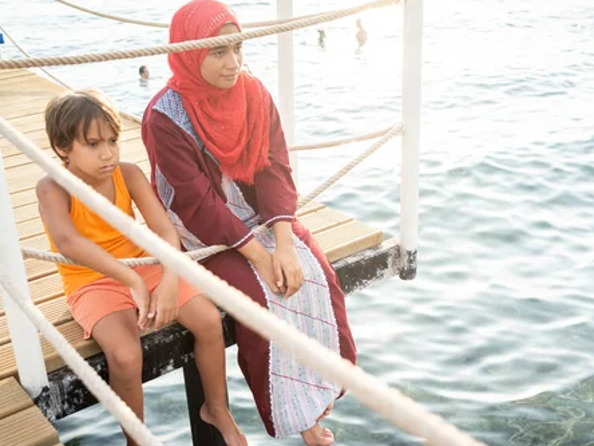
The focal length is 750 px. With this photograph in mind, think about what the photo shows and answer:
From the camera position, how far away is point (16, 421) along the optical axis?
2.49 m

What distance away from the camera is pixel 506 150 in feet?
34.2

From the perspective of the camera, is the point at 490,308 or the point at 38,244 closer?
the point at 38,244

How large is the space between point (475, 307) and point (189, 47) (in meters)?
4.76

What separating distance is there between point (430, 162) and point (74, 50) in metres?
12.7

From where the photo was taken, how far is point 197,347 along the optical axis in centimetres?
286

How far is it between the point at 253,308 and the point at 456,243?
6.92m

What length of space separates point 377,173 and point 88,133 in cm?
740

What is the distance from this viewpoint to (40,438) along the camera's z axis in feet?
7.86

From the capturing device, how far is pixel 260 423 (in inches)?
217

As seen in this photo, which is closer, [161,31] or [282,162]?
[282,162]

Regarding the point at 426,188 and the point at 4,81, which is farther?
the point at 426,188

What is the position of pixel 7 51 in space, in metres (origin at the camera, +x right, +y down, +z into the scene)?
(-7.60, -4.49, 20.04)

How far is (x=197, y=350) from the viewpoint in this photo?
287 cm

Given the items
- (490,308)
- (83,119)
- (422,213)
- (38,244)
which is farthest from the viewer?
(422,213)

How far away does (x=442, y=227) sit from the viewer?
27.1 feet

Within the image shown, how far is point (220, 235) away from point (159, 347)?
0.49 m

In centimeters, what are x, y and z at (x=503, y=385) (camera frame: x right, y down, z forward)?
(158, 124, 562)

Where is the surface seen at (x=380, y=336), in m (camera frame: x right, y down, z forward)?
(0.72, 0.98, 6.39)

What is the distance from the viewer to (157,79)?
1623 centimetres

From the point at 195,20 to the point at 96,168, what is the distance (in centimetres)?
64

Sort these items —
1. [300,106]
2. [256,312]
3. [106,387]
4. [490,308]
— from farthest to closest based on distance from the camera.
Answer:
[300,106] → [490,308] → [106,387] → [256,312]

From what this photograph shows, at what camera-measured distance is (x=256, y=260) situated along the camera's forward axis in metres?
2.88
